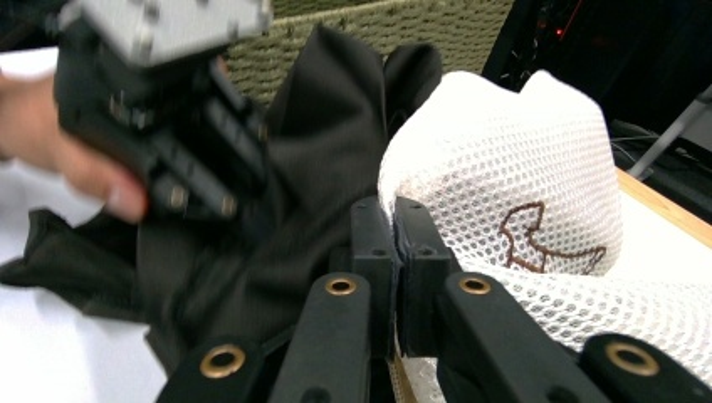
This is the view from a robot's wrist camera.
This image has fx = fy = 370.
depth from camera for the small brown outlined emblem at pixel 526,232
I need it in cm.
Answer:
17.3 cm
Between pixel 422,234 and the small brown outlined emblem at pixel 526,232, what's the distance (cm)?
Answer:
11.0 cm
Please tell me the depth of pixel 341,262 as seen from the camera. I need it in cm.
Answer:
8.6 cm
